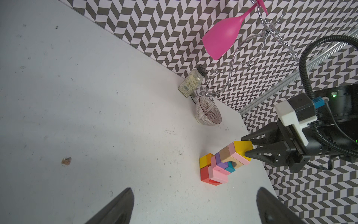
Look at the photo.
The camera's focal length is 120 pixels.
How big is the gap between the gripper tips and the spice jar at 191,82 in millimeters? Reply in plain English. The spice jar at 191,82 lies roughly 402 millimeters from the fingertips.
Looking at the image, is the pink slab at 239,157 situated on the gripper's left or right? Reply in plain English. To grasp the pink slab at 239,157, the jaws have to slide right.
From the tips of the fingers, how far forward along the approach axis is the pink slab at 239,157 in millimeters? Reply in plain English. The along-axis distance from the fingertips to the pink slab at 239,157 works out to 167 millimeters.
